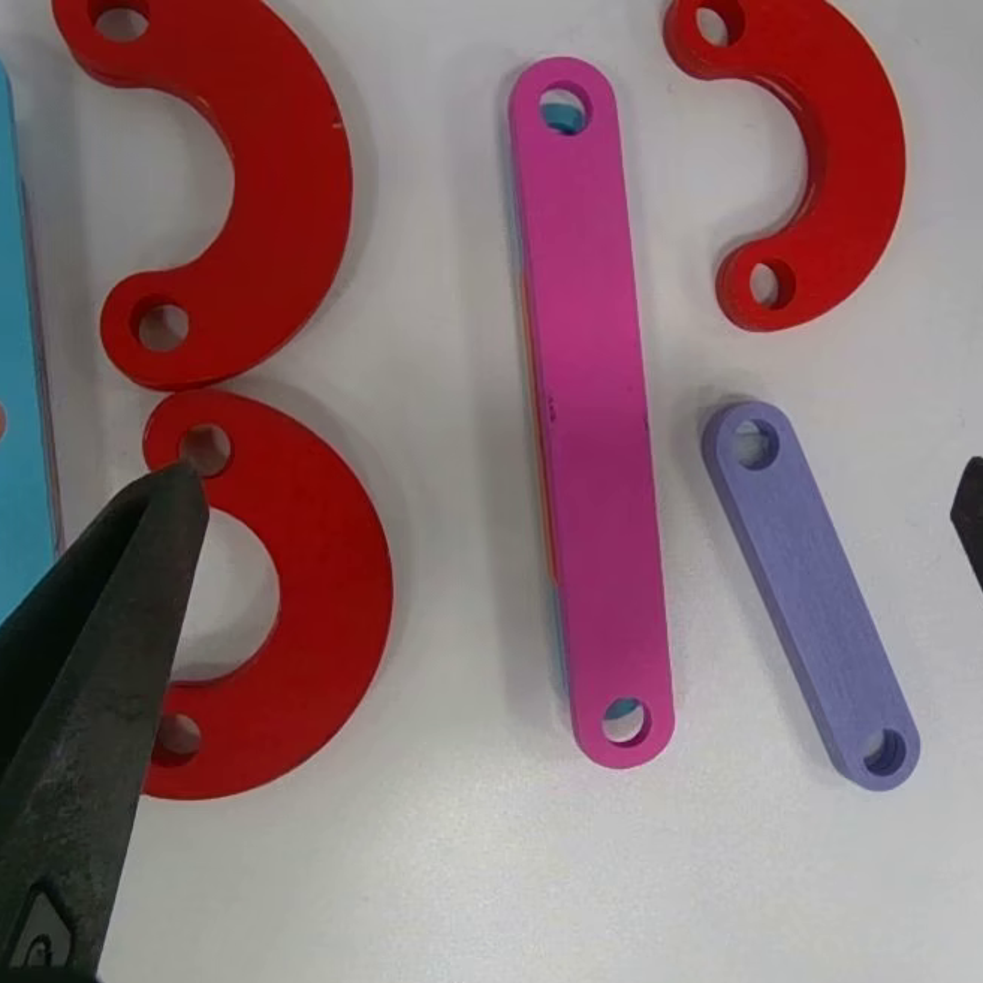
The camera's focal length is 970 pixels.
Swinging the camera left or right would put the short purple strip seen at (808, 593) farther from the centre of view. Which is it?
left
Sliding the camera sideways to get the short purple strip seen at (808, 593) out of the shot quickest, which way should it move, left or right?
left
